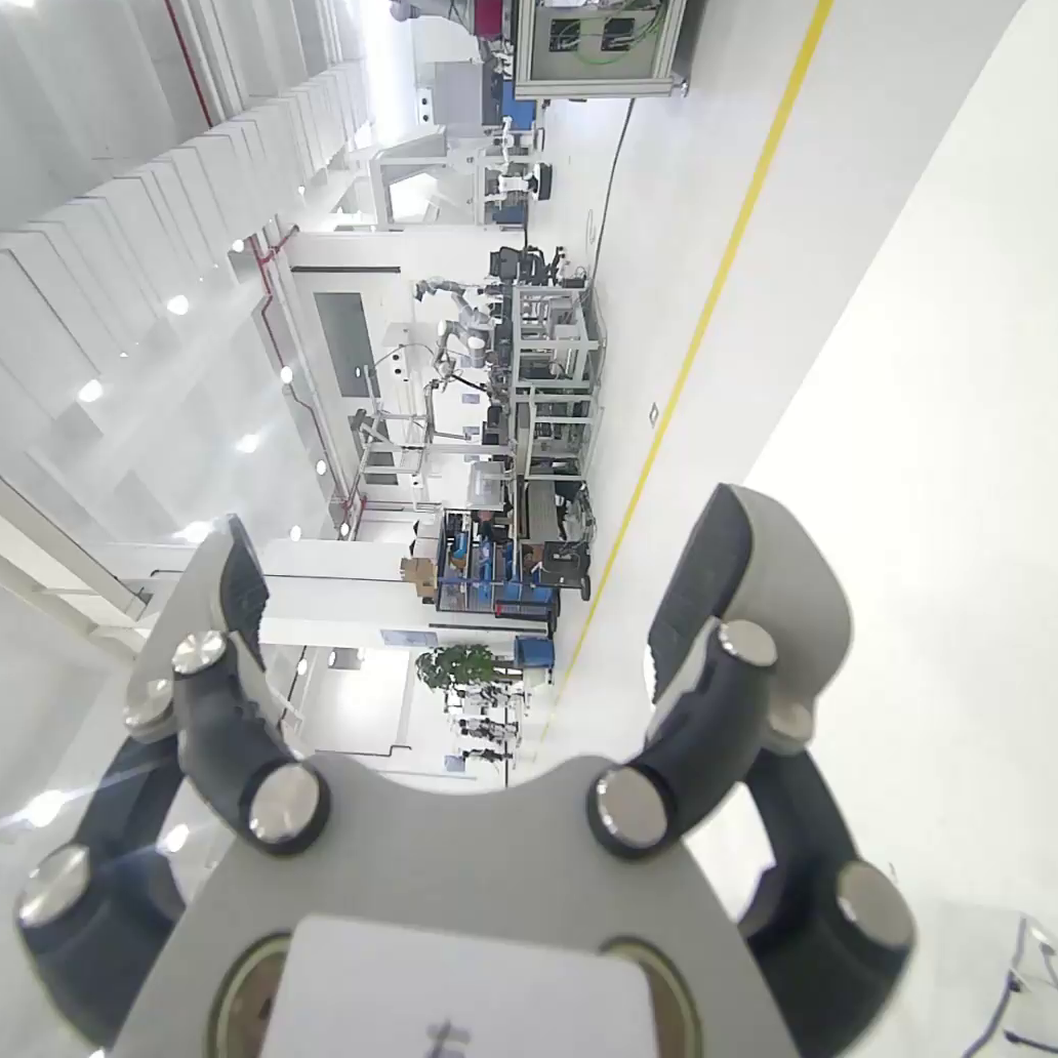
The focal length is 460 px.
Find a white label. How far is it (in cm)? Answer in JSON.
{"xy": [359, 988], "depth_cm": 4.3}
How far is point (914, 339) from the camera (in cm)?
34.7
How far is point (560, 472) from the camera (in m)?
4.93
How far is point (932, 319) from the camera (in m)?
0.33
